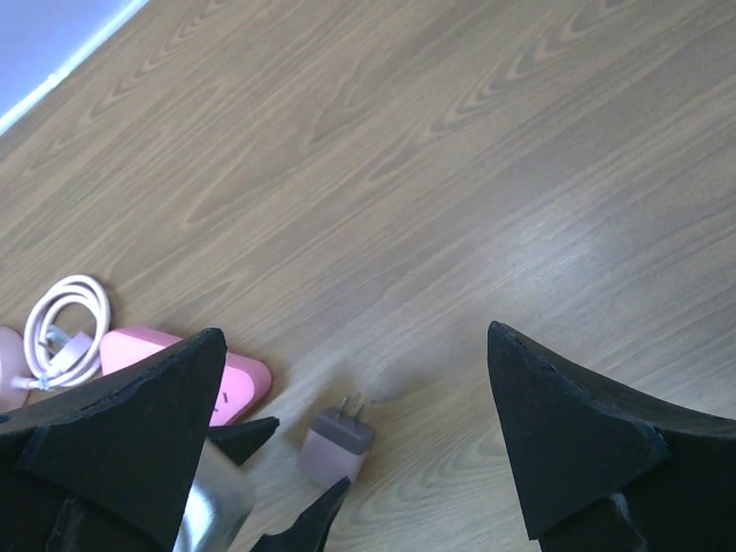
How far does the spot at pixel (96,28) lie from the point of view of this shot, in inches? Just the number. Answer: 18.6
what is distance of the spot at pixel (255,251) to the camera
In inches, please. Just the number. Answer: 14.9
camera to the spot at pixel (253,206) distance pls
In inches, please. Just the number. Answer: 15.1
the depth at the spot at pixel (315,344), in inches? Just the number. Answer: 13.8
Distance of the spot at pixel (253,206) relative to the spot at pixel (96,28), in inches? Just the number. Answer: 11.5
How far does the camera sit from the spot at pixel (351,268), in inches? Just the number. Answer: 13.7
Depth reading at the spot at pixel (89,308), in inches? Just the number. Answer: 16.9
